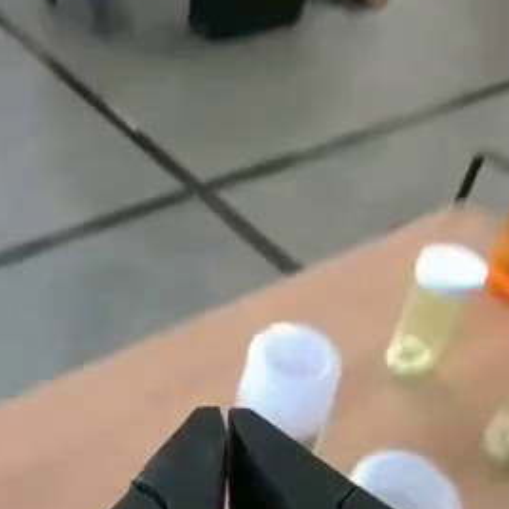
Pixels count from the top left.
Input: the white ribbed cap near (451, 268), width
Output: Around 27 millimetres.
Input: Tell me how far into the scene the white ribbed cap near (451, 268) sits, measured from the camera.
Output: Around 240 millimetres.
